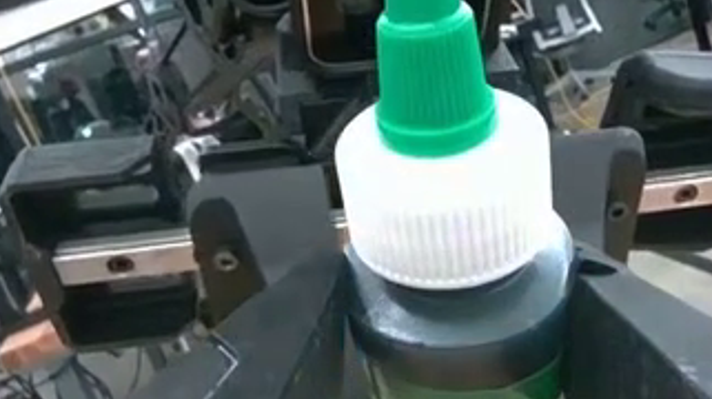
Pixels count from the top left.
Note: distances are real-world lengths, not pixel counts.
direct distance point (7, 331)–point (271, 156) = 179.0 centimeters
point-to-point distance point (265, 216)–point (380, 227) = 6.8 centimeters
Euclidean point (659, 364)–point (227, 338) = 4.4 centimeters
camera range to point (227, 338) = 7.6 centimeters
